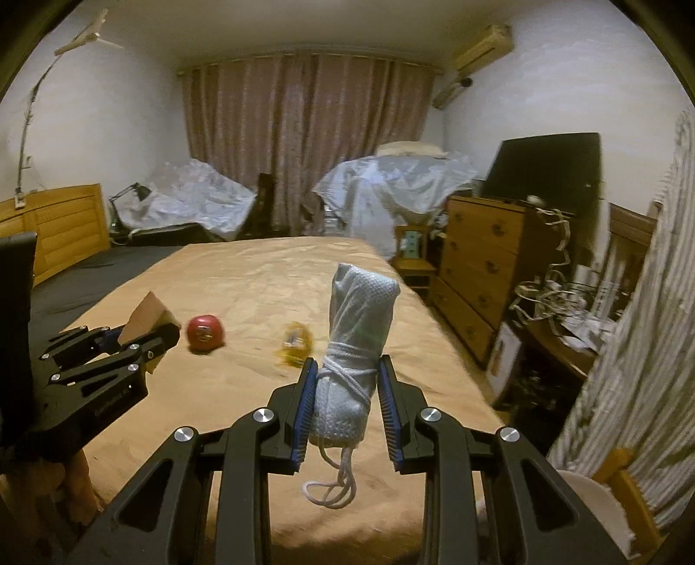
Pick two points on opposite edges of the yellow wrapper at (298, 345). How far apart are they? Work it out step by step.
Physical size ~ 5.3 cm
Opposite edges: (284, 340), (312, 351)
Apparent size = sqrt((312 - 284)**2 + (351 - 340)**2) = 30 px
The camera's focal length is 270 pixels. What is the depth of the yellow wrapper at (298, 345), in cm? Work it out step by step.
Depth = focal length * physical size / apparent size = 270 * 5.3 / 30 = 47.7 cm
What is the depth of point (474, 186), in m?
1.567
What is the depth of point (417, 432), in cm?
7.4
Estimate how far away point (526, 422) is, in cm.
67.6
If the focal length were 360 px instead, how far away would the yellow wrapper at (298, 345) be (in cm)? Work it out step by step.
Depth = focal length * physical size / apparent size = 360 * 5.3 / 30 = 63.6 cm
